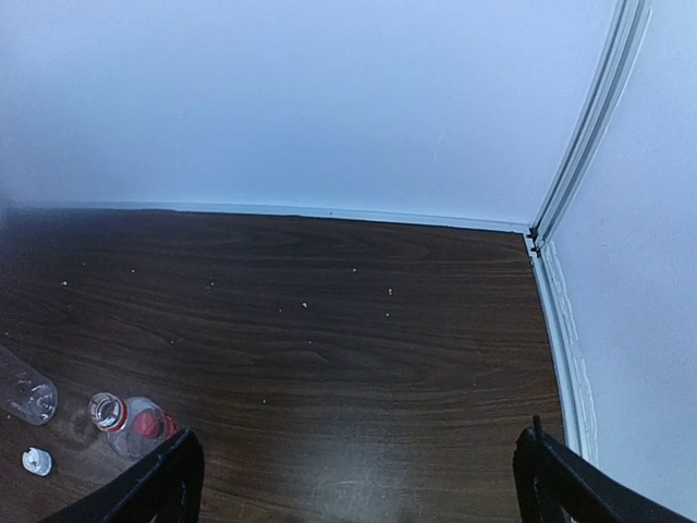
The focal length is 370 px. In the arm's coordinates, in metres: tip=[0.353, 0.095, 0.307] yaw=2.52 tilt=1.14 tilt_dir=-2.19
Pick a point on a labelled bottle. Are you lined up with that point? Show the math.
Labelled bottle: at (136, 425)
Where the gripper would land if lowered straight down: (359, 509)
Offset right in the picture ≈ -0.180 m
Offset up in the picture ≈ 0.042 m
Picture right, in the arm's axes = (cos(yaw), sin(yaw)) = (cos(2.52), sin(2.52)) = (-0.813, 0.582)
Picture up, in the arm's axes = (-sin(yaw), cos(yaw)) = (-0.582, -0.813)
Move = offset right × picture right + offset up × picture up = -0.180 × (-0.813, 0.582) + 0.042 × (-0.582, -0.813) = (0.122, -0.139) m
New position = tip + move = (0.353, 0.095) + (0.122, -0.139) = (0.475, -0.044) m
Distance to move = √(0.122² + (-0.139)²) = 0.185 m
Lined up (within 0.02 m)? 0.185 ≥ 0.02, so no
